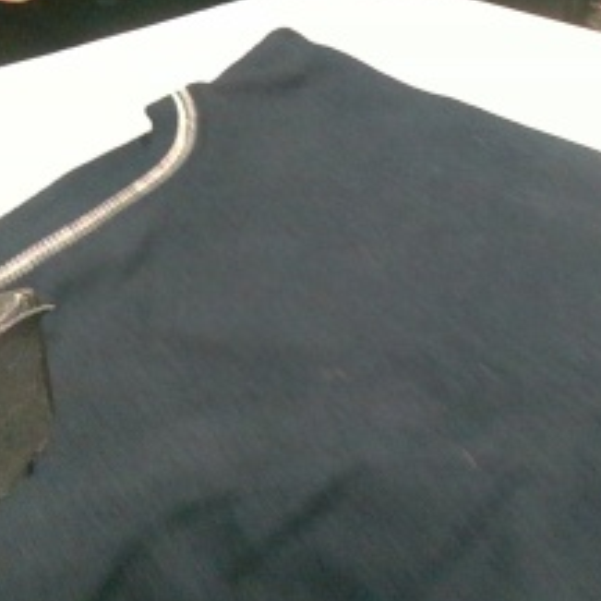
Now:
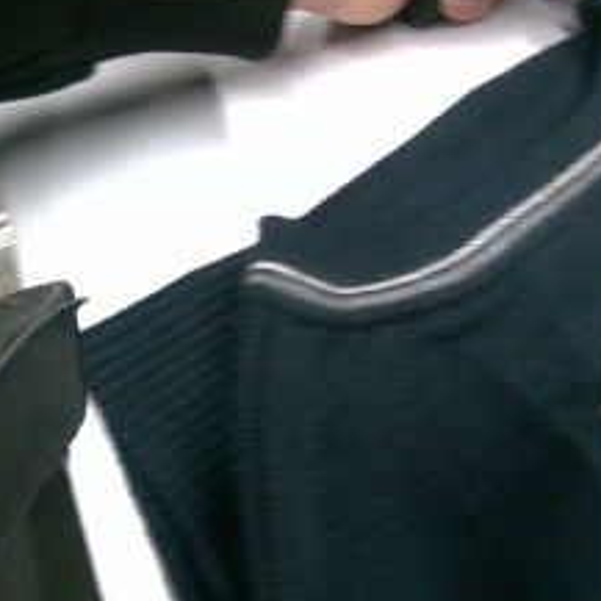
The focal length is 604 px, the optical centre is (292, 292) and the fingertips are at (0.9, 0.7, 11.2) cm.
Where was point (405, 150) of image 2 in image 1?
[11, 217]
